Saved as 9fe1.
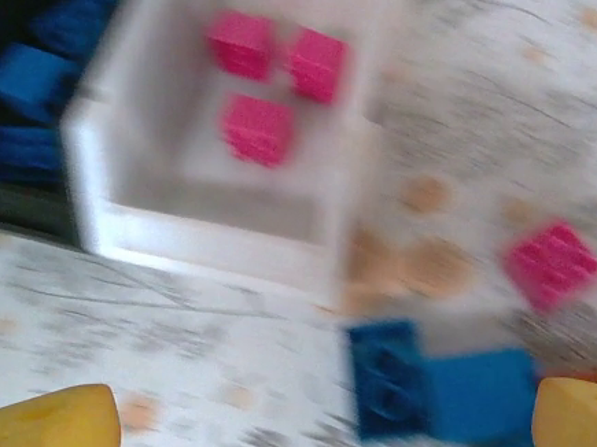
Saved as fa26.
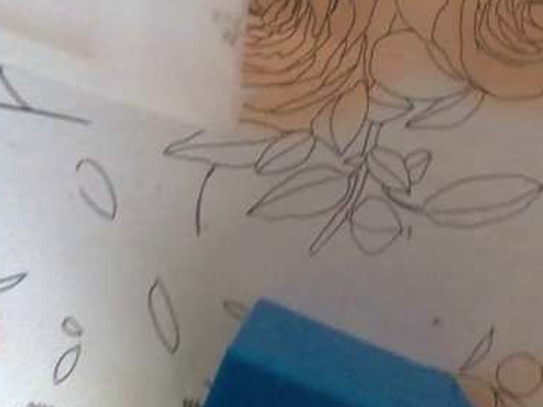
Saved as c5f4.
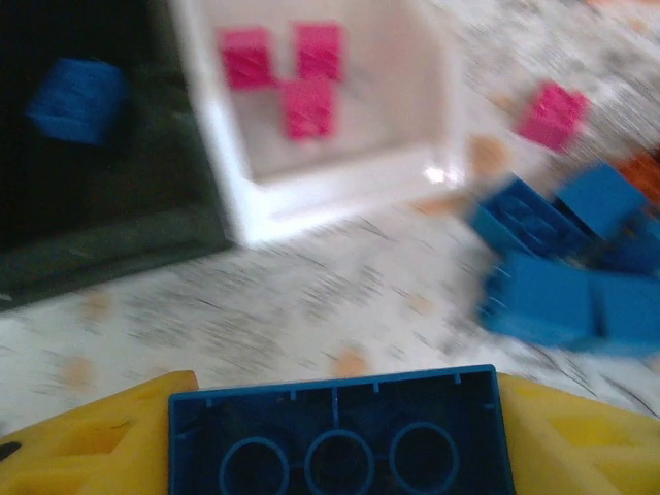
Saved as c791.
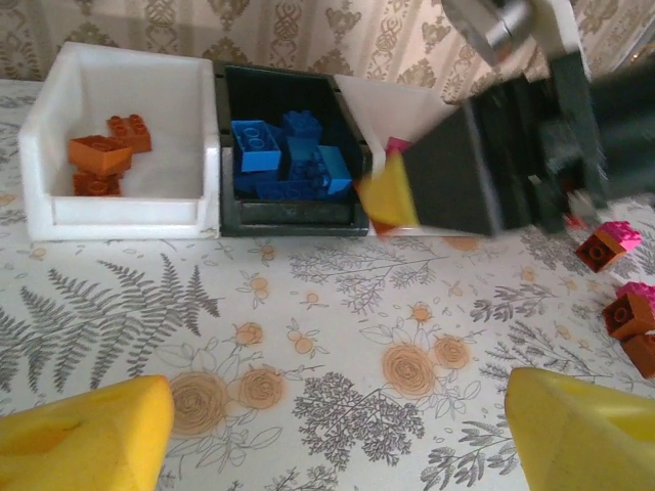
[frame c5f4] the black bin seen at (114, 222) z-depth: 17.9 cm
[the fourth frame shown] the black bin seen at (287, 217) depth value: 31.4 cm
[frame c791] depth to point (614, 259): 40.8 cm
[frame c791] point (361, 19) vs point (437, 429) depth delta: 23.9 cm
